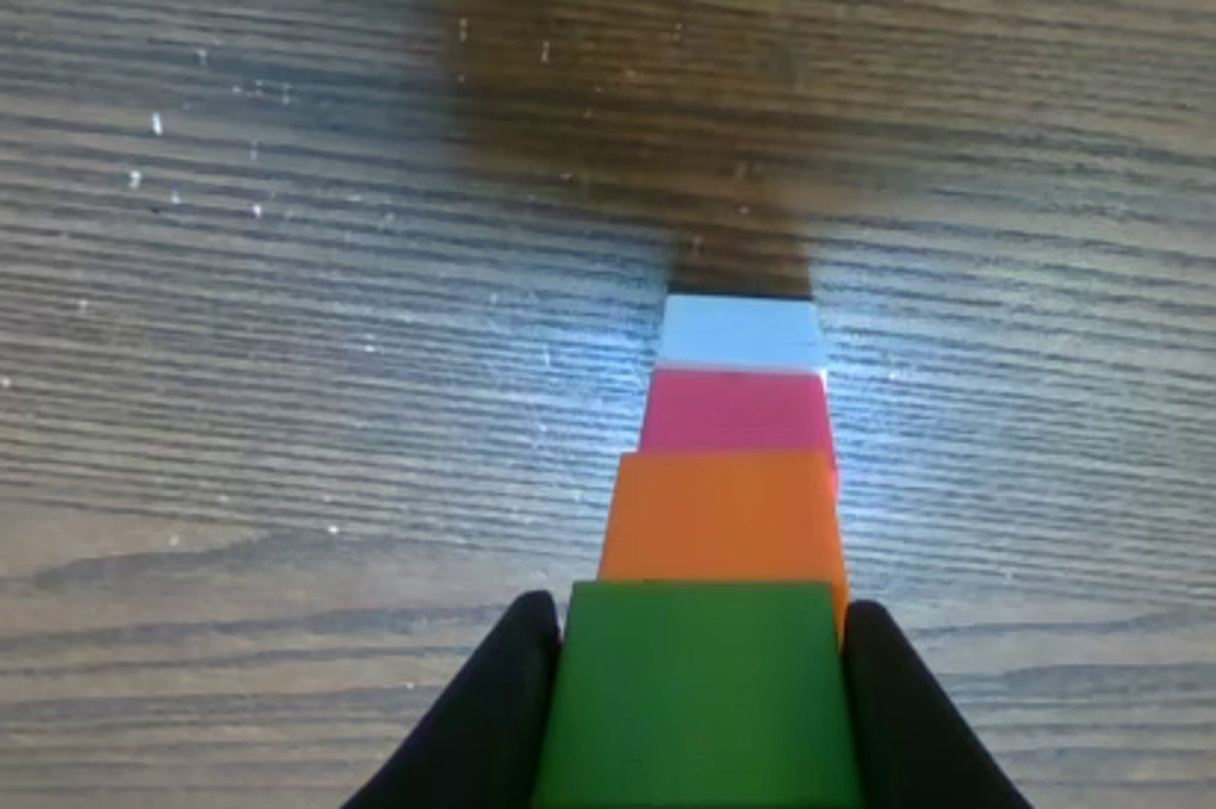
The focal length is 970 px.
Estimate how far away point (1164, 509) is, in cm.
18.4
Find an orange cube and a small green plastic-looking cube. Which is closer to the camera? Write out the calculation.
Orange cube: pixel (718, 515), depth ≈ 10.2 cm
Small green plastic-looking cube: pixel (698, 775), depth ≈ 6.9 cm
Depths: 6.9 < 10.2
Closer to the camera: small green plastic-looking cube
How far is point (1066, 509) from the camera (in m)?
0.184
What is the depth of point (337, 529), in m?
0.189
